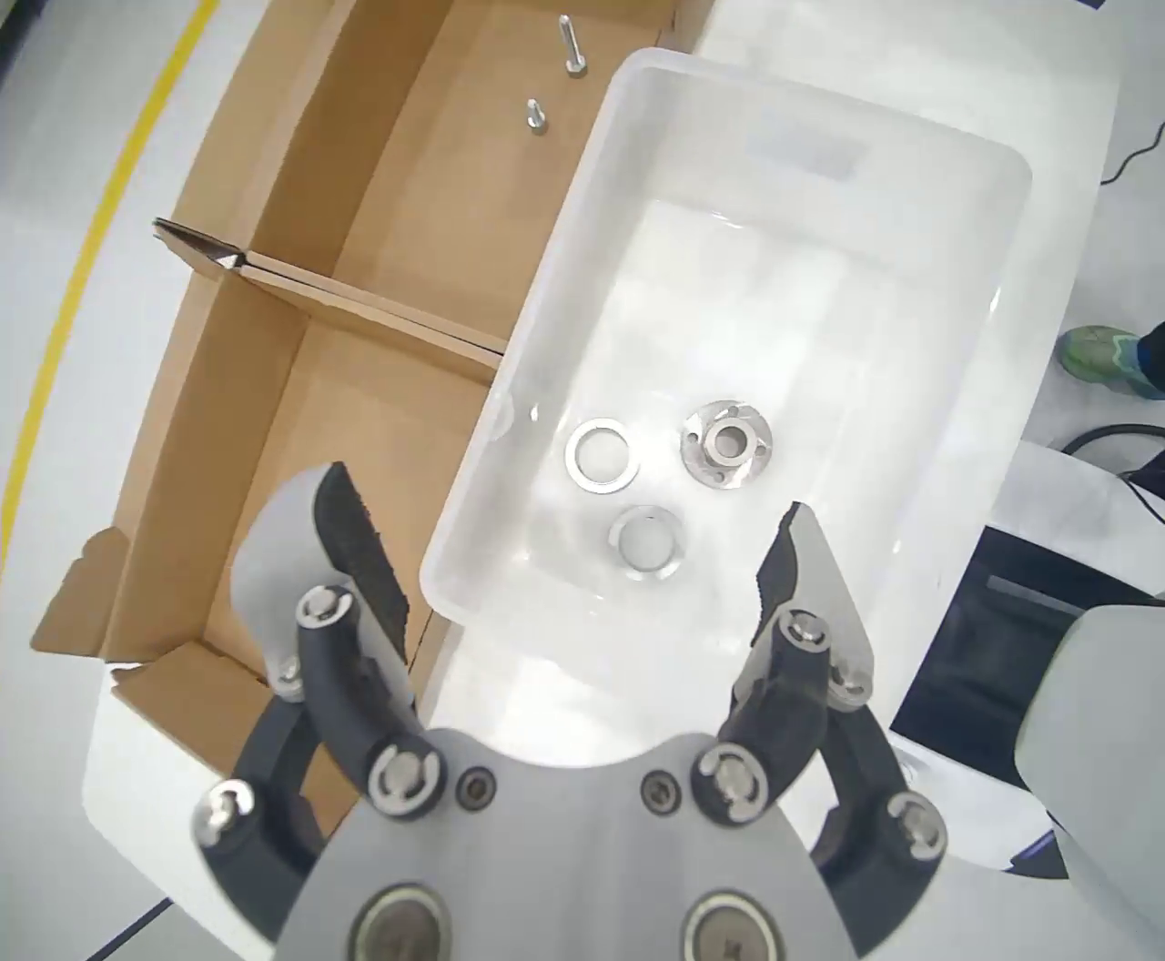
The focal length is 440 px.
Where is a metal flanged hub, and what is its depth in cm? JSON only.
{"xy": [725, 441], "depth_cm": 26.7}
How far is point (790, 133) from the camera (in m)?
0.208
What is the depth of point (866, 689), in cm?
7.8
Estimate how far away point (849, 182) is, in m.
0.222
